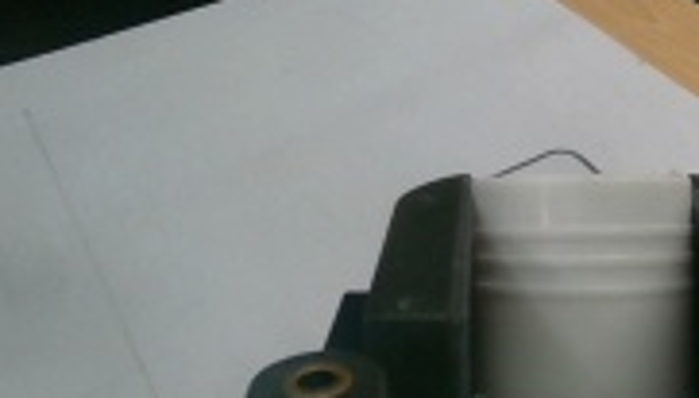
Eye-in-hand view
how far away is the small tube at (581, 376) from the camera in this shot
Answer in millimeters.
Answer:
85 mm
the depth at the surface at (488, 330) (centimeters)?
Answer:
9.0 cm
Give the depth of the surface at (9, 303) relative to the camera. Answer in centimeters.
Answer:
37.4 cm
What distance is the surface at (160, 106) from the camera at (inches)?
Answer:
18.4 in
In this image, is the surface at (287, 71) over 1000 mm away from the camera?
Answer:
Nope
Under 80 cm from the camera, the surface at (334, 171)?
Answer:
Yep
